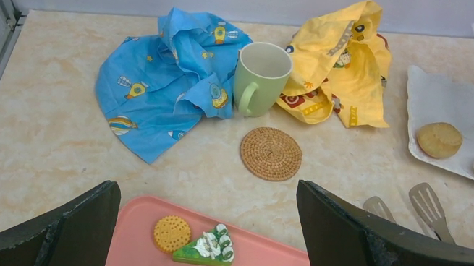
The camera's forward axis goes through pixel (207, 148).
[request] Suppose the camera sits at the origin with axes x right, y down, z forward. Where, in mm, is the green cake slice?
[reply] (3, 118, 359)
